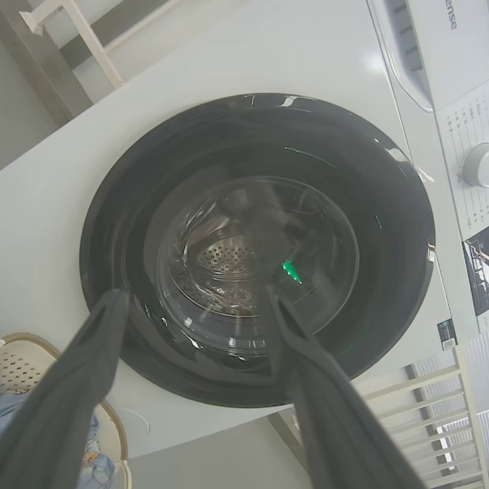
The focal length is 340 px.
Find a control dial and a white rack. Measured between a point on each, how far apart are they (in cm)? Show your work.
Control dial: at (484, 165), depth ≈ 38.0 cm
White rack: at (440, 422), depth ≈ 146.9 cm
Difference in the image plane ≈ 119.0 cm
Depth difference = 146.9 − 38.0 = 108.9 cm
Straight-line distance = √(difference in the image plane² + depth difference²) = √(119.0² + 108.9²) = 161.3 cm
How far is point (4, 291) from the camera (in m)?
0.490
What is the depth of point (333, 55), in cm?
33.7
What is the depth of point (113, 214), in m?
0.394
